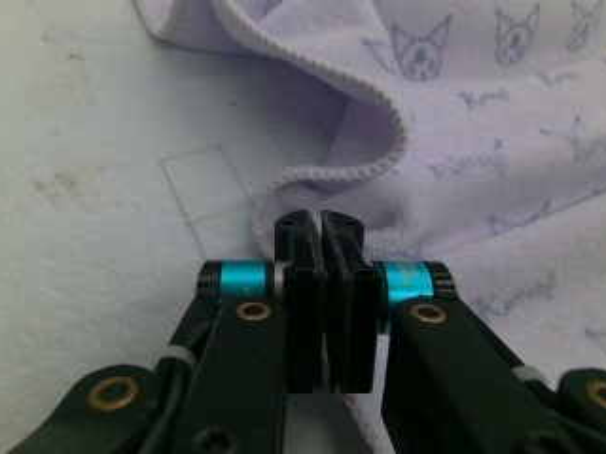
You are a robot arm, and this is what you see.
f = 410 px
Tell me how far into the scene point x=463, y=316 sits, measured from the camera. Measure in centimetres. 7.2
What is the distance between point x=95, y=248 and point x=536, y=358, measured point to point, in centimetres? 11.6
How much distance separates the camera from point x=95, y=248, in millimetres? 103
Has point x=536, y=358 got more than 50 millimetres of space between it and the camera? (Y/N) Y
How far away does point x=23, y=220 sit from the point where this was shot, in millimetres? 102
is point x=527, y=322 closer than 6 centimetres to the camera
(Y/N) N
